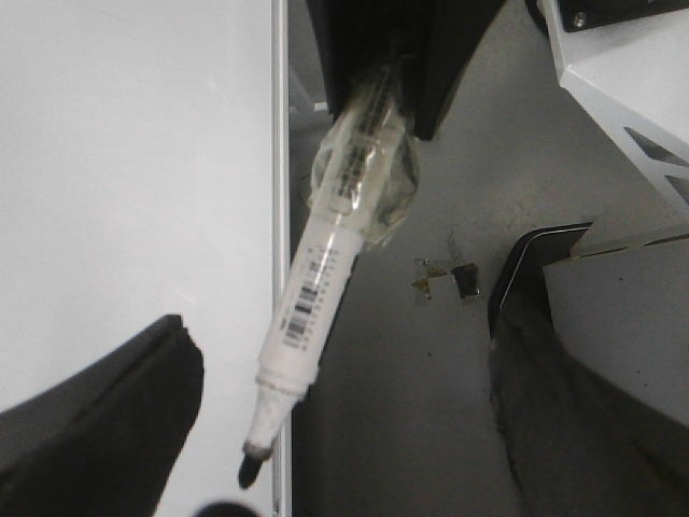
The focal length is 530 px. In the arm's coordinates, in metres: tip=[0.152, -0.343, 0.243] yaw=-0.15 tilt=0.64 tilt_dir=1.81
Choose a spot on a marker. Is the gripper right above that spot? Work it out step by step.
Marker: at (318, 292)
Spot straight below the gripper: (461, 368)
Error right in the picture ≈ -0.009 m
Error up in the picture ≈ 0.021 m
Picture right, in the arm's axes = (cos(yaw), sin(yaw)) = (cos(-0.15), sin(-0.15)) = (0.989, -0.149)
Picture up, in the arm's axes = (-sin(yaw), cos(yaw)) = (0.149, 0.989)
Move = error right * picture right + error up * picture up = -0.009 * (0.989, -0.149) + 0.021 * (0.149, 0.989) = (-0.006, 0.022) m
Goal = tip + move = (0.152, -0.343) + (-0.006, 0.022) = (0.146, -0.321) m
Distance to move = sqrt((-0.006)^2 + 0.022^2) = 0.023 m
Lined up (within 0.02 m)? 0.023 >= 0.02, so no
